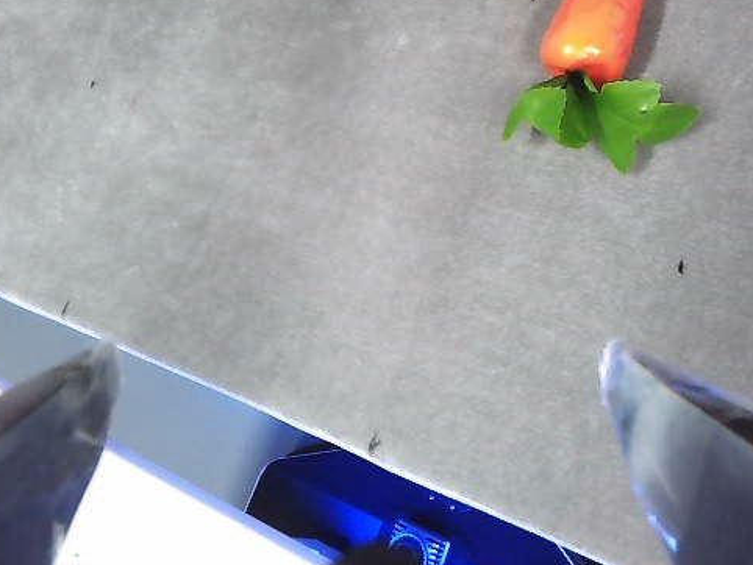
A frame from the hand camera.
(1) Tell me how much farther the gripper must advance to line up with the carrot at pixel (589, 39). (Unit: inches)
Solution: ~8.6 in
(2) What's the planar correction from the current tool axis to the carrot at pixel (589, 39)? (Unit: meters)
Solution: 0.103 m to the right, then 0.035 m up
